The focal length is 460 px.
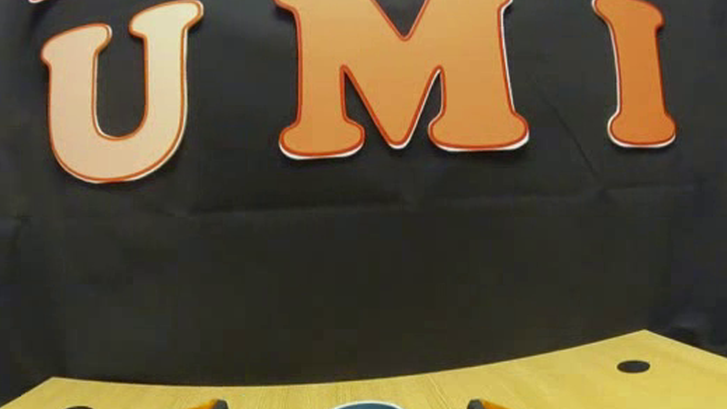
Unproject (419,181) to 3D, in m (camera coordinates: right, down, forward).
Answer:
(0.085, -0.040, 0.672)

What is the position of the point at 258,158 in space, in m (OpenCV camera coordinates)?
(-0.156, -0.078, 0.653)

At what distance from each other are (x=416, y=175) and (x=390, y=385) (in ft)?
1.24

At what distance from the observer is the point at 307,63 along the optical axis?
64.3 centimetres

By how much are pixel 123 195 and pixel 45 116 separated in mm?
235

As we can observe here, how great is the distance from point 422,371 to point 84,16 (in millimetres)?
916

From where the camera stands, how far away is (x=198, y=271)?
2.155ft

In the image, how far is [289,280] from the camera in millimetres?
666

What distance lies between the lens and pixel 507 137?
0.67 m

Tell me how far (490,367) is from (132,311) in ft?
2.01

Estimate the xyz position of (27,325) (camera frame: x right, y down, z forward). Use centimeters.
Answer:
(-62.2, 25.5, 63.3)

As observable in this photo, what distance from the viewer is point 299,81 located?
25.57 inches

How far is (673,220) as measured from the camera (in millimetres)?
707

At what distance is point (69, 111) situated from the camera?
2.054ft

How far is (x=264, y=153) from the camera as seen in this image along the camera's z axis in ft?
2.14

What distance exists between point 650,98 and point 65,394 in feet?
3.92

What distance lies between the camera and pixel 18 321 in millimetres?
631

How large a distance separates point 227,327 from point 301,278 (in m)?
0.15
